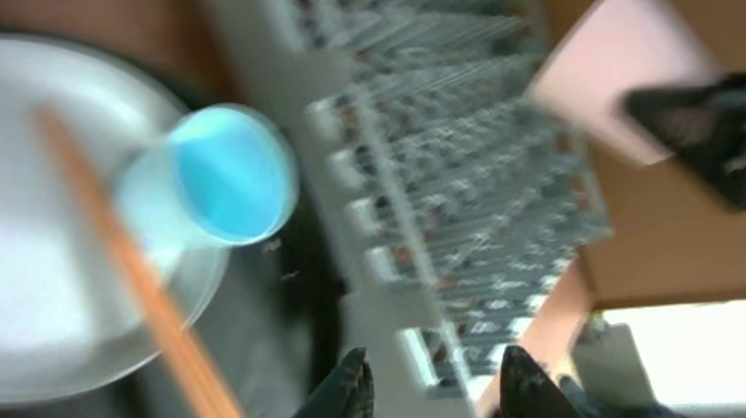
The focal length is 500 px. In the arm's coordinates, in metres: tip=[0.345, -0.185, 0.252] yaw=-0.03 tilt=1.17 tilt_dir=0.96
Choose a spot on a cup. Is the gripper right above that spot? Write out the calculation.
Cup: pixel (209, 188)
Where the gripper would land: (21, 394)
Offset right in the picture: about 0.055 m
Offset up in the picture: about 0.122 m
Picture right, in the arm's axes = (cos(yaw), sin(yaw)) = (cos(-0.03), sin(-0.03)) = (1.000, -0.030)
Picture up, in the arm's axes = (-sin(yaw), cos(yaw)) = (0.030, 1.000)
Move = offset right * picture right + offset up * picture up = 0.055 * (1.000, -0.030) + 0.122 * (0.030, 1.000) = (0.059, 0.120) m
New position = tip + move = (0.345, -0.185) + (0.059, 0.120) = (0.404, -0.065) m
Distance to move = sqrt(0.059^2 + 0.120^2) = 0.134 m
Lined up (within 0.02 m)? 0.134 >= 0.02, so no
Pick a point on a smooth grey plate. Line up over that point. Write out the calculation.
Smooth grey plate: pixel (48, 338)
Where the gripper would land: (21, 394)
Offset right in the picture: about 0.007 m
Offset up in the picture: about 0.027 m
Picture right, in the arm's axes = (cos(yaw), sin(yaw)) = (cos(-0.03), sin(-0.03)) = (1.000, -0.030)
Picture up, in the arm's axes = (-sin(yaw), cos(yaw)) = (0.030, 1.000)
Move = offset right * picture right + offset up * picture up = 0.007 * (1.000, -0.030) + 0.027 * (0.030, 1.000) = (0.008, 0.027) m
New position = tip + move = (0.345, -0.185) + (0.008, 0.027) = (0.353, -0.158) m
Distance to move = sqrt(0.008^2 + 0.027^2) = 0.028 m
Lined up before moving (within 0.02 m)? 0.028 >= 0.02, so no
